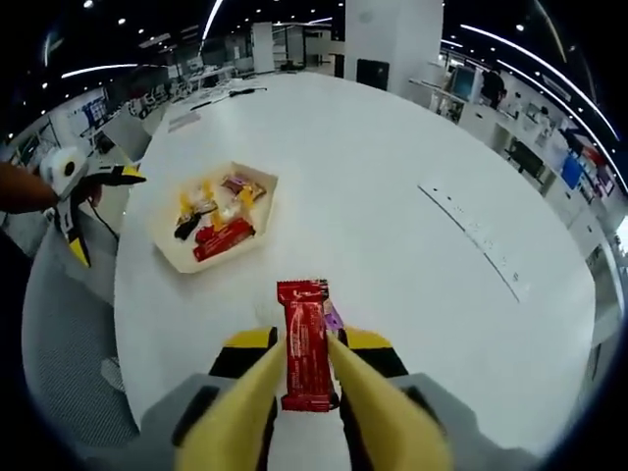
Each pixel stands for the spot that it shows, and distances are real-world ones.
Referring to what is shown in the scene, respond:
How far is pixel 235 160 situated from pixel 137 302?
1.114ft

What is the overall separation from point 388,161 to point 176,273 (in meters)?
0.441

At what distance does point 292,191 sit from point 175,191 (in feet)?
0.704

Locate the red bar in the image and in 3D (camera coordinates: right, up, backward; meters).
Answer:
(303, 339), at (-0.004, -0.063, -0.118)

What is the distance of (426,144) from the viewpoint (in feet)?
1.540

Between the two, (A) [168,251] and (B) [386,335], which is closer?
(B) [386,335]

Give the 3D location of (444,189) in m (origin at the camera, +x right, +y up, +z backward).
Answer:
(0.270, 0.097, -0.346)

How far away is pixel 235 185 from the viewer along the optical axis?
315 mm

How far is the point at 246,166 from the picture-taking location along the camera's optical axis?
1.071ft

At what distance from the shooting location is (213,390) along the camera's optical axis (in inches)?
1.98

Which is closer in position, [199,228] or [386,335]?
[386,335]

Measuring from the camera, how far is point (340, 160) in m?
0.395

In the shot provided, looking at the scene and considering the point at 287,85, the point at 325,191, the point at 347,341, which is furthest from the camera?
the point at 287,85

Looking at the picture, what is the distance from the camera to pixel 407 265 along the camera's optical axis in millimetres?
249

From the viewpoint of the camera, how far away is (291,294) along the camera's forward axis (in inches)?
5.51

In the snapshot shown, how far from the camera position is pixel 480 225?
290 millimetres

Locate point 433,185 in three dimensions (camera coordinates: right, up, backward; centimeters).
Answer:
(24.4, 10.4, -35.2)

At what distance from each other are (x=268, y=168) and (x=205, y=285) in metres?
0.249
